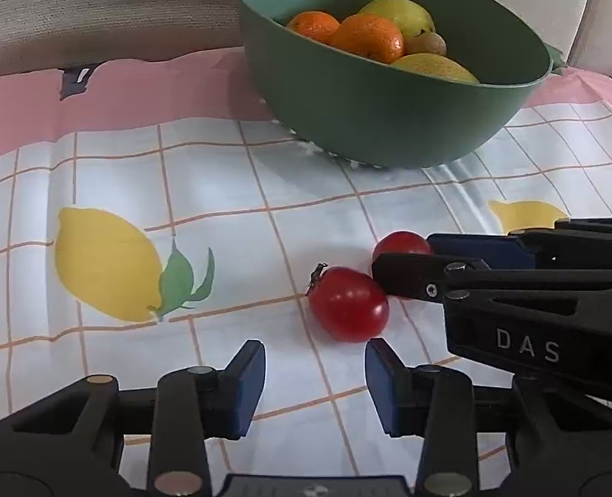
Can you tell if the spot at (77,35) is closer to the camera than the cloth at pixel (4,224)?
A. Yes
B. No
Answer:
B
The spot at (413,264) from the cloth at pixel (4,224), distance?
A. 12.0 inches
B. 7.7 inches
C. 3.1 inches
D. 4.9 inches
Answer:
B
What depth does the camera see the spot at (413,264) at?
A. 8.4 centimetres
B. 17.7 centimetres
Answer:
B
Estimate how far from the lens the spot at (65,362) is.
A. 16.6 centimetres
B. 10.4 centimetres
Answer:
A
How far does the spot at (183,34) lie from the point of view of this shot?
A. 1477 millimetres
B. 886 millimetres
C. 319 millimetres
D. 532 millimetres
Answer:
C
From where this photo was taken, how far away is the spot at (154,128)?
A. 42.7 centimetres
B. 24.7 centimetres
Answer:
B
